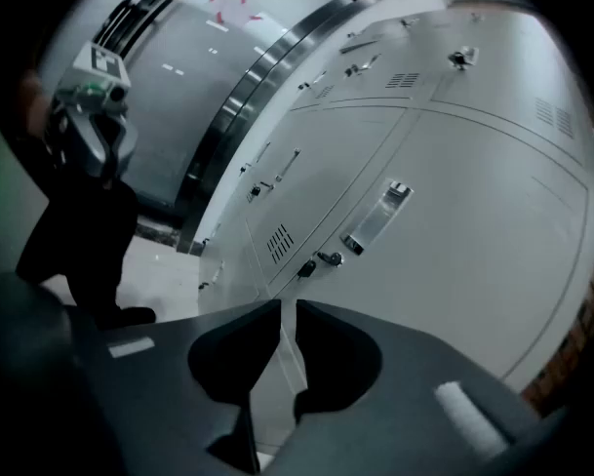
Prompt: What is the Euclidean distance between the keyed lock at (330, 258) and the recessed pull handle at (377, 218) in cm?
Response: 8.8cm

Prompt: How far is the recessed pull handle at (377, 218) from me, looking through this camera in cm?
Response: 18.5cm

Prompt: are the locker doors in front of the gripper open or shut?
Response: shut

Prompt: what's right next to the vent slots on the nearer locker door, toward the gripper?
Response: a lock with a key in it

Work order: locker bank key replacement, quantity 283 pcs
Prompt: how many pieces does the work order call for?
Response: 283 pcs

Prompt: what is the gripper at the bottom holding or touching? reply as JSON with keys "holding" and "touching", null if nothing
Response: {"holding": null, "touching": null}

